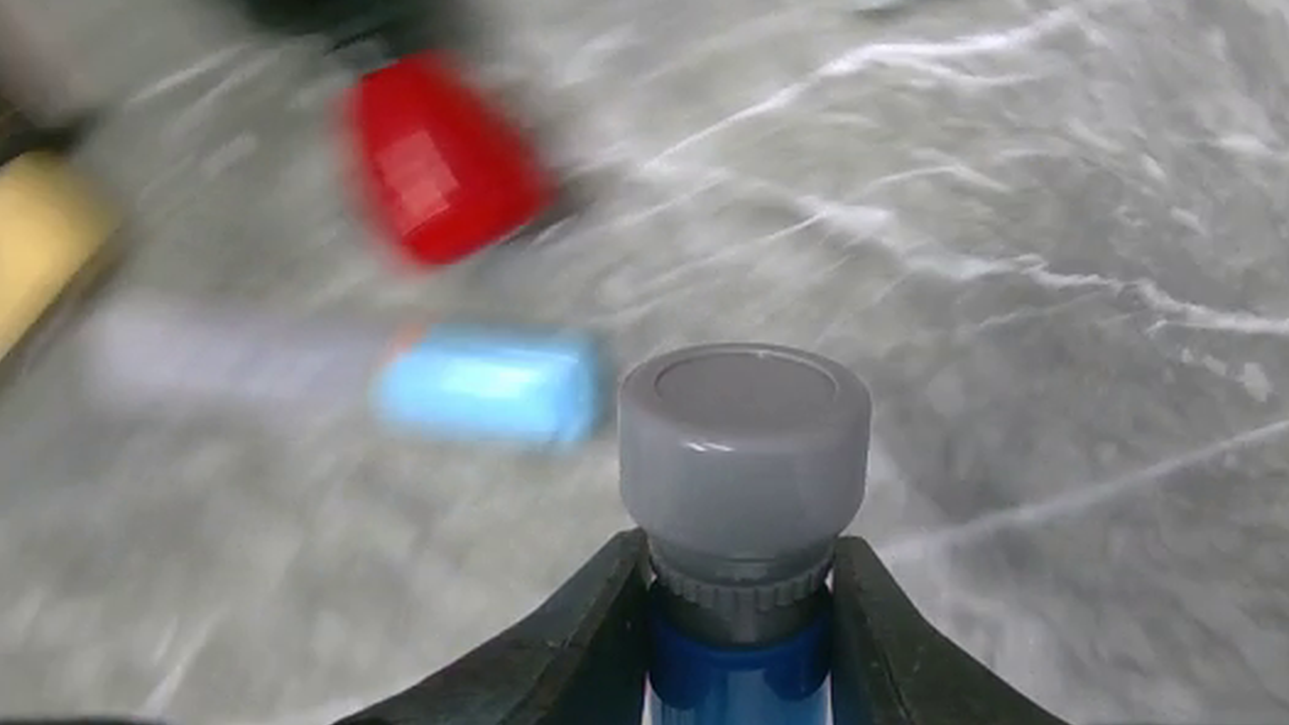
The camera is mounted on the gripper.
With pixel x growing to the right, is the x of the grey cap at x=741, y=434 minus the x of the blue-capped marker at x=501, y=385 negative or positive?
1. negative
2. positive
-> 2
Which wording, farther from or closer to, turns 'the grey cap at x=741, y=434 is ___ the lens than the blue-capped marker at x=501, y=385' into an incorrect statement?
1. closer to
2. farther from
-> 2
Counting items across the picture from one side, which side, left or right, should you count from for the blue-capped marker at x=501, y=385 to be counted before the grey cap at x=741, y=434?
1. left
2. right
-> 1
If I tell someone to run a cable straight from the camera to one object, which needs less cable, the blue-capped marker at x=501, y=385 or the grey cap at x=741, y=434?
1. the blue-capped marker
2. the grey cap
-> 2
